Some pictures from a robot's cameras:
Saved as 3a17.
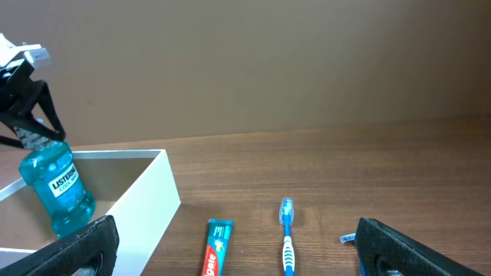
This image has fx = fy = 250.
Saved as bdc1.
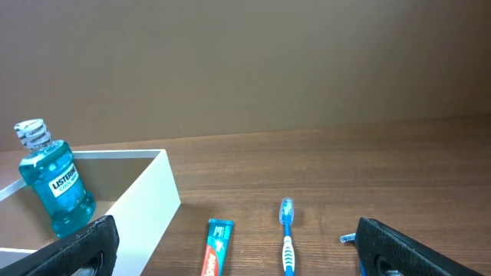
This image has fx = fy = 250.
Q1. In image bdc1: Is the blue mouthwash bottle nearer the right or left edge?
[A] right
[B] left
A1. [B] left

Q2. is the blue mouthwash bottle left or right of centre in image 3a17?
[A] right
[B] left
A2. [B] left

